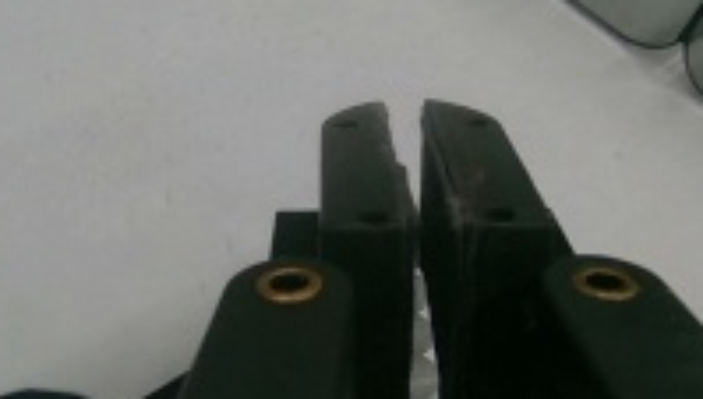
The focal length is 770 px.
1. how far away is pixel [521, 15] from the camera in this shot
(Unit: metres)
about 0.218 metres
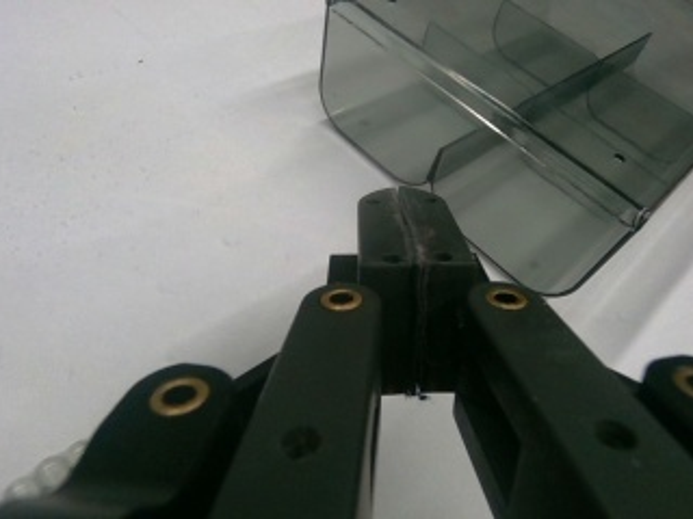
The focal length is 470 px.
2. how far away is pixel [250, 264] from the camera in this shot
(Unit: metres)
about 0.145 metres
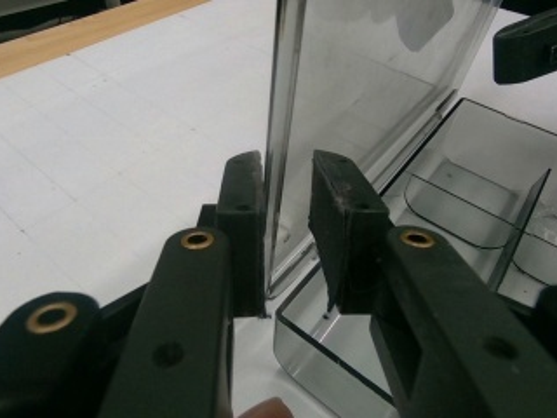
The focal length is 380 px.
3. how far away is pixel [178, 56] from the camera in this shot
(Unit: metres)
about 0.322 metres
